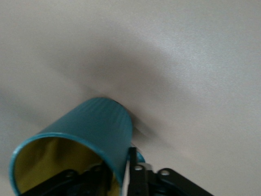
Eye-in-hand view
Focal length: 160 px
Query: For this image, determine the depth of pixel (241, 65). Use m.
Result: 0.160 m or so.
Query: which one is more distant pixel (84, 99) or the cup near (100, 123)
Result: Pixel (84, 99) is further away.
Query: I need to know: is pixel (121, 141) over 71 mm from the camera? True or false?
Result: True.
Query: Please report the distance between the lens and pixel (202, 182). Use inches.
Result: The camera is 7.9 in from pixel (202, 182).
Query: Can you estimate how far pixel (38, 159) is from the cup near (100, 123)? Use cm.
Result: Straight line: 6.6 cm.
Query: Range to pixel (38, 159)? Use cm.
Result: About 13.7 cm from the camera.
